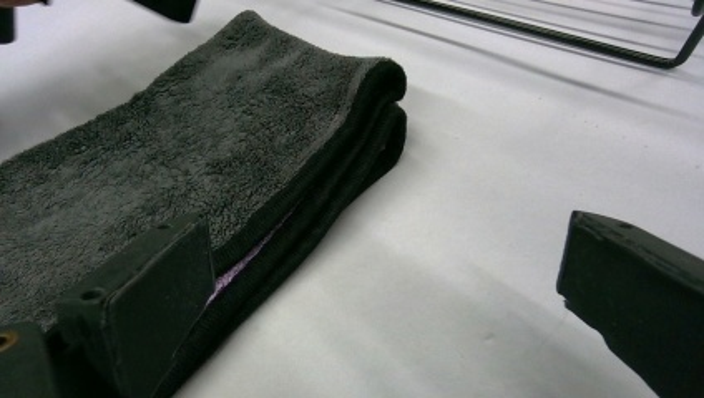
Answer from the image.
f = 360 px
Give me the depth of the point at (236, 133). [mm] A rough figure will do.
171 mm.

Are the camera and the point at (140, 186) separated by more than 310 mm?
No.

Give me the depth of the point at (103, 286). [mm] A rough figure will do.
60 mm.

